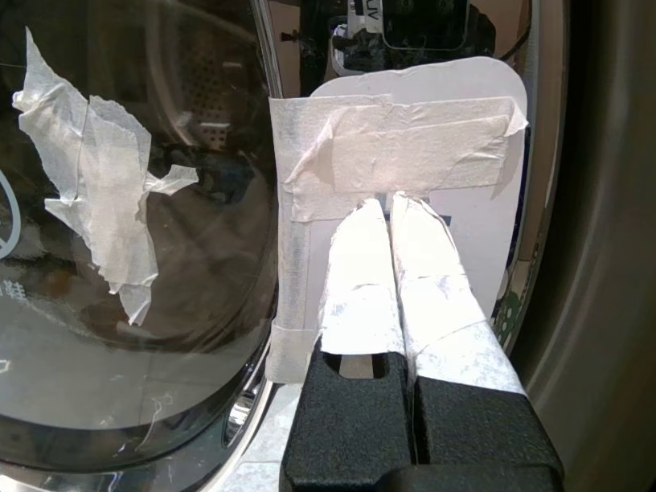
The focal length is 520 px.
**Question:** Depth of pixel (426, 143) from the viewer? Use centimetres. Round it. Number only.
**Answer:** 13

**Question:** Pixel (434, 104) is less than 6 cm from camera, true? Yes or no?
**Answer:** no

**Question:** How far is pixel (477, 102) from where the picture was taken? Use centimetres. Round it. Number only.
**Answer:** 13

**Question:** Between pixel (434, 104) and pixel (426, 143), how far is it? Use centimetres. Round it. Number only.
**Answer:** 1

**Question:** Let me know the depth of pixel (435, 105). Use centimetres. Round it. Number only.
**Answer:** 13

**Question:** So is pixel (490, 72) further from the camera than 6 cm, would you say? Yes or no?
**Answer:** yes

